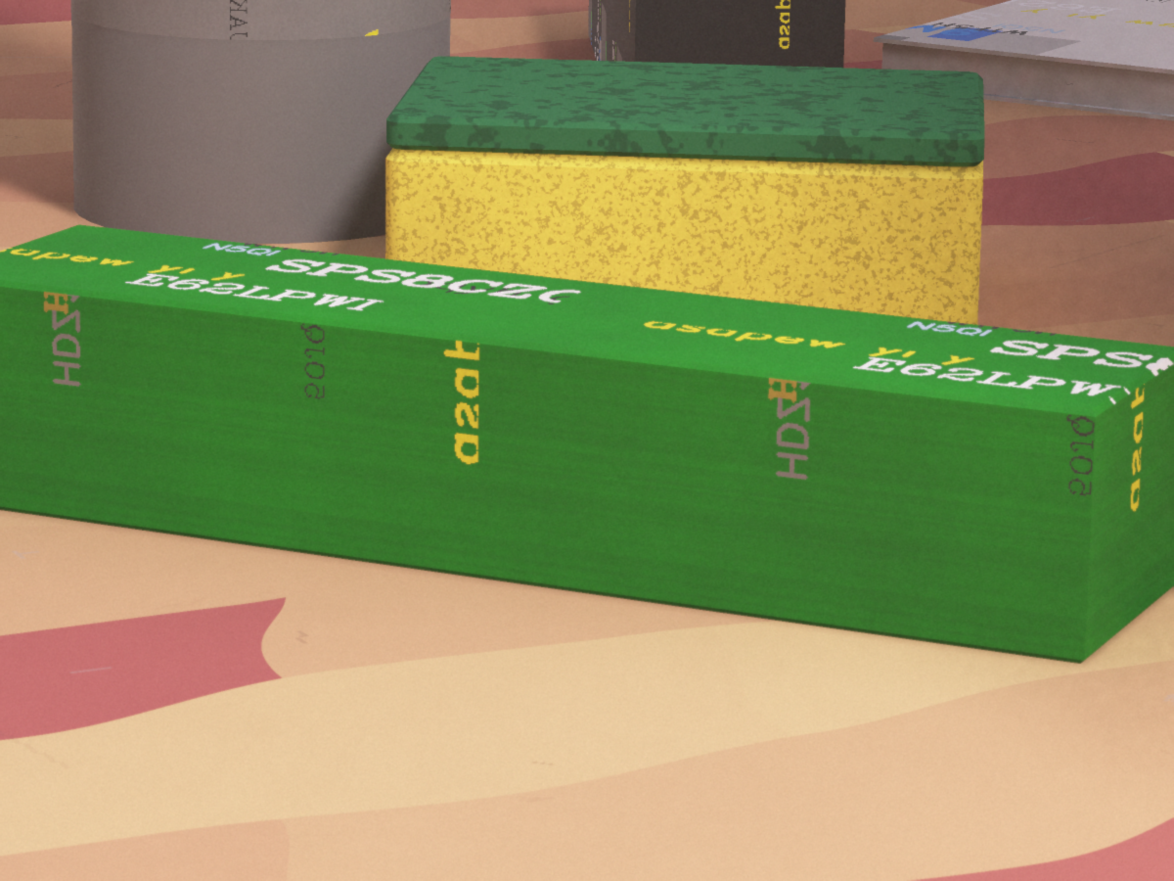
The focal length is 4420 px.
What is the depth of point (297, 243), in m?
0.862
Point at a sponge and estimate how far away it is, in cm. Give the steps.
Pixel: (698, 179)
Edges: (386, 175), (982, 198)
Size in the image = √((982 - 386)² + (198 - 175)²) = 596 px
Actual size ≈ 10.6 cm
Distance from the camera = focal length × actual size / size in the image = 4420 × 10.6 / 596 = 78.6 cm
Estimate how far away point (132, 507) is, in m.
0.656
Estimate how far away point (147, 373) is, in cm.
64.9
